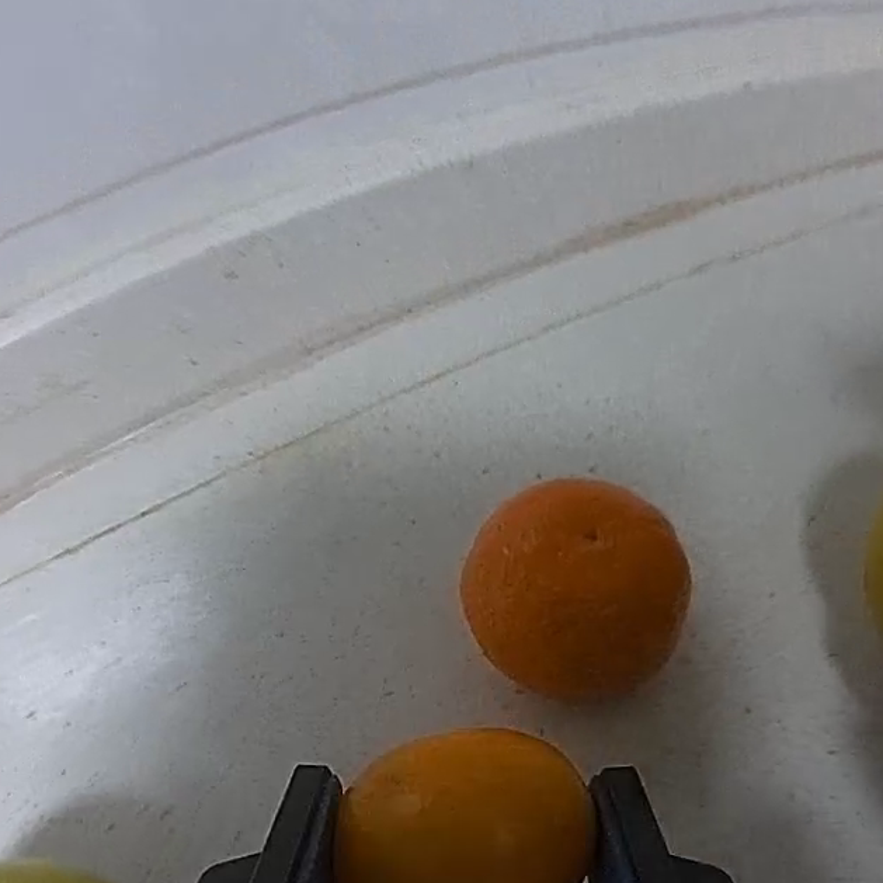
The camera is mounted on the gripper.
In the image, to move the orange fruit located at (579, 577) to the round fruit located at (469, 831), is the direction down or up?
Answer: down
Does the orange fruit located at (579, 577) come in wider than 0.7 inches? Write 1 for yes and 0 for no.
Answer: 1
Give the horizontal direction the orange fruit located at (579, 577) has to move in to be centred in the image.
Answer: left
